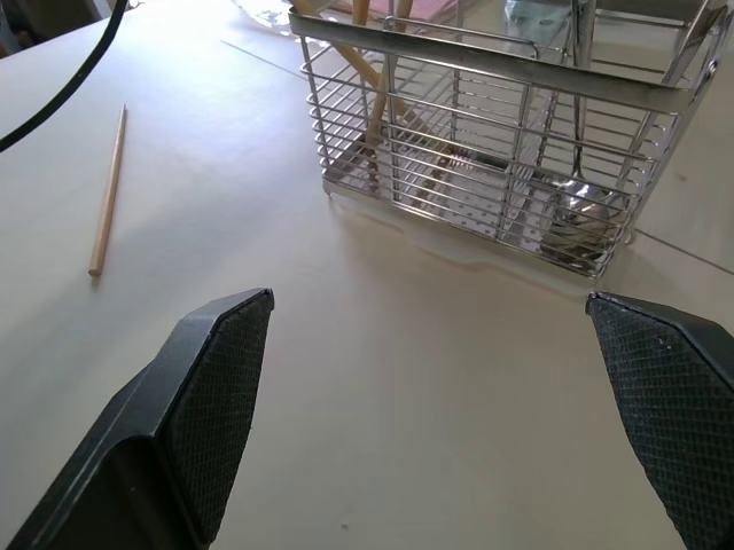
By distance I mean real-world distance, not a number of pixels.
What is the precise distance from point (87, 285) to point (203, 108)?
0.807ft

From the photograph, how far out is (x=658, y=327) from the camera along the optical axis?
76mm

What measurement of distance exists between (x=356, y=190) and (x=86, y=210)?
232 mm

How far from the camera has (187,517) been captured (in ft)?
0.206

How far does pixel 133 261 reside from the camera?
0.331 metres

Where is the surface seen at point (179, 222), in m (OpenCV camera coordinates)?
(-0.144, -0.042, 0.356)

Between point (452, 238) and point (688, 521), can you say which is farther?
point (452, 238)

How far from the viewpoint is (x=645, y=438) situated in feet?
0.259

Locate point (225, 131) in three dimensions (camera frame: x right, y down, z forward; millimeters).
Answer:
(-134, -143, 443)

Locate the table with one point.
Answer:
[379, 366]

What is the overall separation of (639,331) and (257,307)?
0.239 feet

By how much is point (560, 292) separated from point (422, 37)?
0.168m

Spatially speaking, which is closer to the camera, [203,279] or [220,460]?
[220,460]

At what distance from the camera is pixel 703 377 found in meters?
0.065

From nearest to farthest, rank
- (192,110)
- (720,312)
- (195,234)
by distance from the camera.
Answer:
(720,312)
(195,234)
(192,110)

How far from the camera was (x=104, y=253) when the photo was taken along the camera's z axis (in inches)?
13.38

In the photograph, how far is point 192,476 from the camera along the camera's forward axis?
0.206 ft

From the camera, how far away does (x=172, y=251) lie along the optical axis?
0.335 meters
